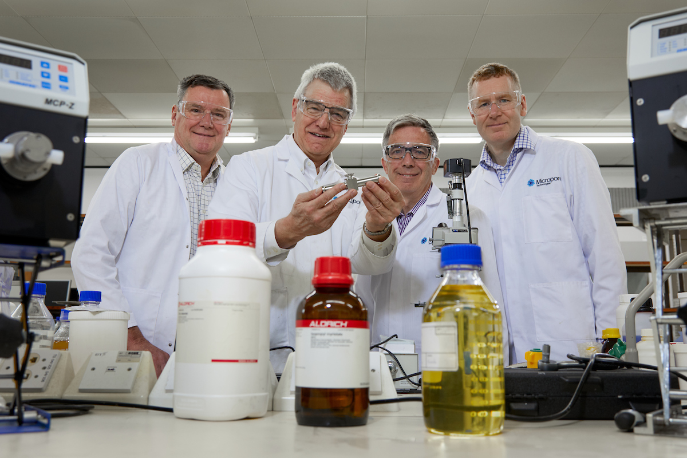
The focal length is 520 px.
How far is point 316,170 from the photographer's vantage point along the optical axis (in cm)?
187

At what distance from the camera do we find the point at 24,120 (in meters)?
0.64

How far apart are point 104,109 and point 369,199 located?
4.59 meters

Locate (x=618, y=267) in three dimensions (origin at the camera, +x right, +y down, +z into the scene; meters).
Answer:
(1.05, 0.14, 1.96)

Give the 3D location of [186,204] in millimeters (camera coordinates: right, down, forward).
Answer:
(-643, -100, 2121)

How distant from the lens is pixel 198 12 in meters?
3.53

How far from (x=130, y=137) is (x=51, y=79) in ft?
18.0

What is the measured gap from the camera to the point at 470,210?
199 cm

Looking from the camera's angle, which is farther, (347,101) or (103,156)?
(103,156)

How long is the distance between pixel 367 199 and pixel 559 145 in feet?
4.01

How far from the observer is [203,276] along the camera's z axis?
673 mm

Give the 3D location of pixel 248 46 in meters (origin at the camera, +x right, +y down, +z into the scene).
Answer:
(-0.73, -1.39, 3.95)

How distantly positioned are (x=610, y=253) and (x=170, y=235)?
1.71 meters

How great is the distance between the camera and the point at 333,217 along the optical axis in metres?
1.35

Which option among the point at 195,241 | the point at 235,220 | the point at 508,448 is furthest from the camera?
the point at 195,241

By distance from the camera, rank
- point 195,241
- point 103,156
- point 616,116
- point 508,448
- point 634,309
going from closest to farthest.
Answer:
1. point 508,448
2. point 634,309
3. point 195,241
4. point 616,116
5. point 103,156

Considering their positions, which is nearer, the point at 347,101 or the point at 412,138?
the point at 347,101

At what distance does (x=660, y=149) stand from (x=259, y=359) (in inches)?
22.9

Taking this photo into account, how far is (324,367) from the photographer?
64 centimetres

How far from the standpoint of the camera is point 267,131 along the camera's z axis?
5641mm

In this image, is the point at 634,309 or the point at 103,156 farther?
the point at 103,156

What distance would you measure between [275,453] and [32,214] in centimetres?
41

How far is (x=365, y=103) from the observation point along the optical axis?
4953mm
